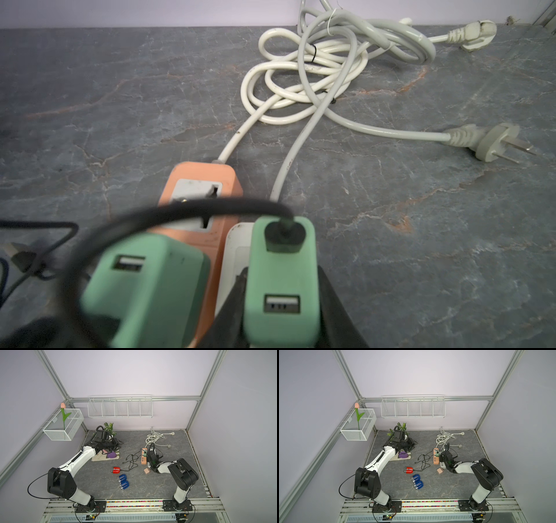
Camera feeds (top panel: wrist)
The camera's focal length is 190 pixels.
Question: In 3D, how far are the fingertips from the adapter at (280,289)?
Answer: About 3.1 cm.

